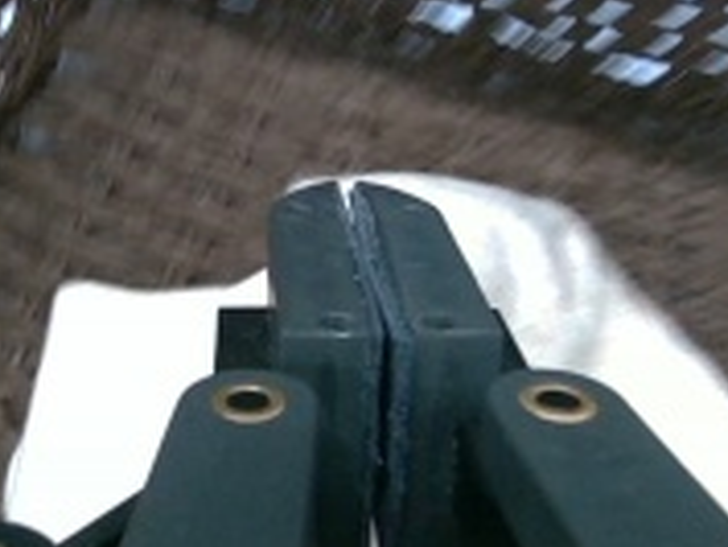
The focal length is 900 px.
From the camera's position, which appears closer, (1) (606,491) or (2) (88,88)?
(1) (606,491)

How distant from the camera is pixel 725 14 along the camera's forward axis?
195 millimetres

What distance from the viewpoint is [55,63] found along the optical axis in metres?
0.226

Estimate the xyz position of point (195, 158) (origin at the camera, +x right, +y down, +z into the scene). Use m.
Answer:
(-0.042, -0.029, 0.218)

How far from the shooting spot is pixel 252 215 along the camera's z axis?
0.696ft

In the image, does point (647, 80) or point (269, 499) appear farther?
point (647, 80)

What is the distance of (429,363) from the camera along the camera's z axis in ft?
0.254

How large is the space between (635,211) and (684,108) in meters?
0.031

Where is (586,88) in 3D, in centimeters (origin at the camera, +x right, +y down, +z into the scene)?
(5.5, -4.7, 22.7)

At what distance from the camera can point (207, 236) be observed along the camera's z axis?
0.210m

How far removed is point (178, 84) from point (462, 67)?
0.073m

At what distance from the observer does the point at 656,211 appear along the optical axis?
0.214 m

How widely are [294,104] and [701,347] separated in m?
0.109

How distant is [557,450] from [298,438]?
0.018m

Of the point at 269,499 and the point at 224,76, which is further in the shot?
the point at 224,76

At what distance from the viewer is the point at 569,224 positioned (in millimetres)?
212

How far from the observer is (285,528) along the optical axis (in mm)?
57

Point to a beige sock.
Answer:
(643, 335)
